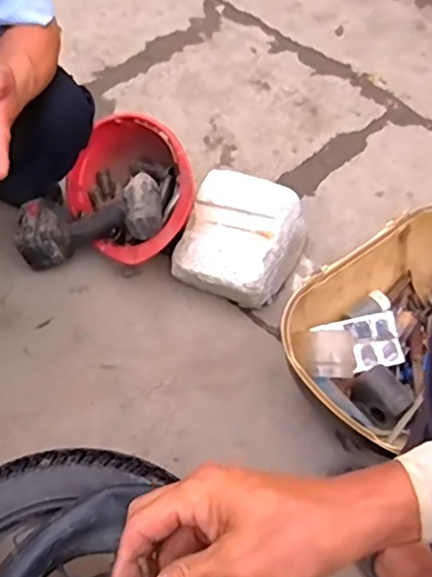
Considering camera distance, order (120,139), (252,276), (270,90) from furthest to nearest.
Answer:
(270,90) > (120,139) > (252,276)

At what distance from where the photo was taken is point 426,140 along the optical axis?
4.101 ft

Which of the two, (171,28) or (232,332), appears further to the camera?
(171,28)

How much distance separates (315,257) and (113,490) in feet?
2.149

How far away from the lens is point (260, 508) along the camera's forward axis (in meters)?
0.328

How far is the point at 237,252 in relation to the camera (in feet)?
3.119

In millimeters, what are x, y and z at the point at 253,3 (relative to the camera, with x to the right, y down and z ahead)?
(90, -687, 1498)

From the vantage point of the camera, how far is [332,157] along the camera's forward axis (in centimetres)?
124.4

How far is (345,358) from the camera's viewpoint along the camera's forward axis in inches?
33.95

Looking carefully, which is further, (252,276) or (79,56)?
(79,56)

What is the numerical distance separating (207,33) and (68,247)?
29.13 inches

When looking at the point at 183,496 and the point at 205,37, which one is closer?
the point at 183,496

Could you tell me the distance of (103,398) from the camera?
901 millimetres

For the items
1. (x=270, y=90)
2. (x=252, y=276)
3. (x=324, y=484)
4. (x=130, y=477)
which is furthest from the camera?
(x=270, y=90)

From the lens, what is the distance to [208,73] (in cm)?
137.1

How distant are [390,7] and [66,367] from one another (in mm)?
1172

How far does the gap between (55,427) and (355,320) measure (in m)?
0.469

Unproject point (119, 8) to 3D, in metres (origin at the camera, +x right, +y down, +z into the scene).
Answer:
(-0.238, -0.688, 1.509)

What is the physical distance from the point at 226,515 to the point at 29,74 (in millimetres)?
587

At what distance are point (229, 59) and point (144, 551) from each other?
4.091ft

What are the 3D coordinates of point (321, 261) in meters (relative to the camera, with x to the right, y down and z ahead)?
(0.185, -0.046, 1.084)

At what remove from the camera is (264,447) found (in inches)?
33.82

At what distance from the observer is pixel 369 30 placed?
1.452 metres
